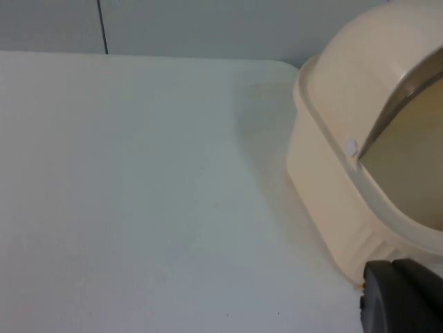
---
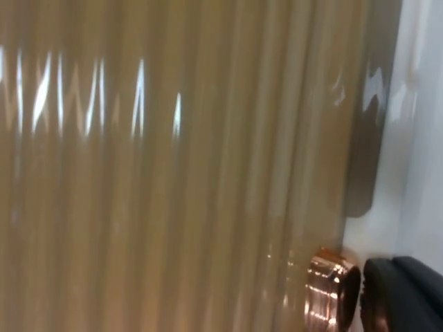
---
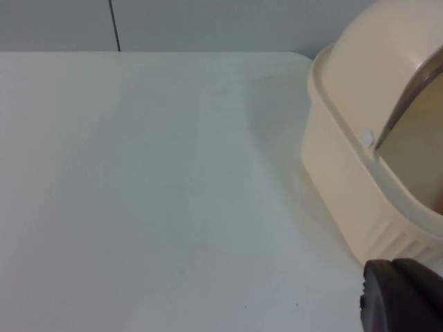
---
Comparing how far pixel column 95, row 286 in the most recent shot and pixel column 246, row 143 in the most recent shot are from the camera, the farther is pixel column 246, row 143 in the most recent shot.
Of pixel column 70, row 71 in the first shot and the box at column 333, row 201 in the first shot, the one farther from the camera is pixel column 70, row 71 in the first shot.
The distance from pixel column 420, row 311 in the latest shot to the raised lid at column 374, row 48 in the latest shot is 33 centimeters.
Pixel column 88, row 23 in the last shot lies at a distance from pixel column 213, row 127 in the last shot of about 23 centimeters.
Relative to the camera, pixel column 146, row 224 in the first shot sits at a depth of 49 centimeters.
